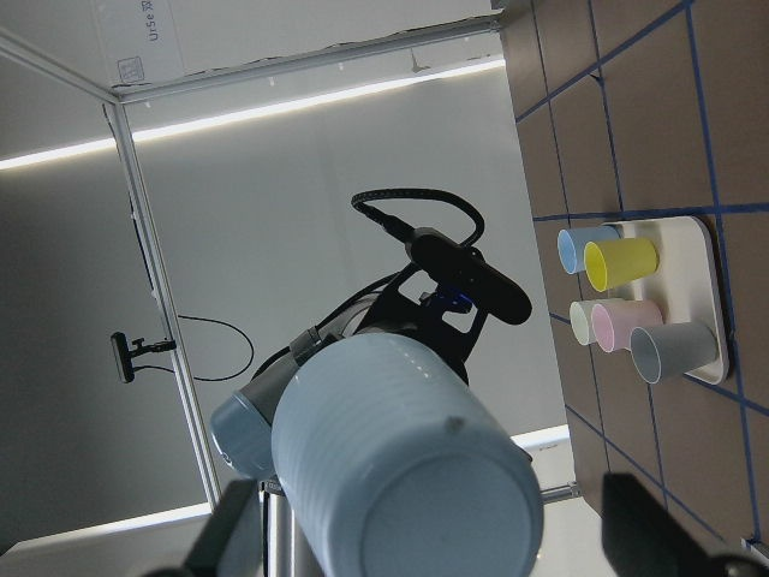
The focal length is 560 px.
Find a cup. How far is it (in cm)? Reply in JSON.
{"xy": [668, 349], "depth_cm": 70.2}
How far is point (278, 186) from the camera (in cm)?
255.5
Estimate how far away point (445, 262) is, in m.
0.36
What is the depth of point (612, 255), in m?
0.81
